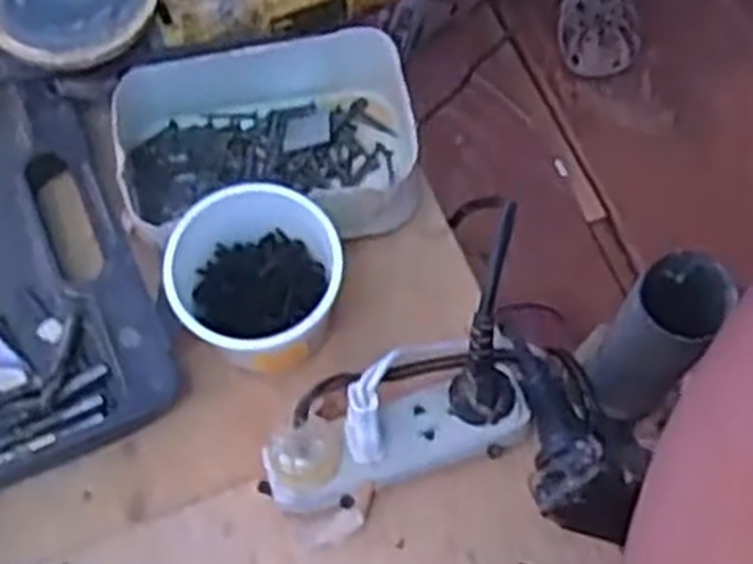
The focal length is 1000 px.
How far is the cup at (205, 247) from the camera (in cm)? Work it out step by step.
Edge pixels: (255, 183), (256, 373)
Real span: about 10.7 cm
Apparent span = sqrt((256 - 255)^2 + (373 - 183)^2) = 190 px
Depth = focal length * real span / apparent span = 1000 * 10.7 / 190 = 56.3 cm
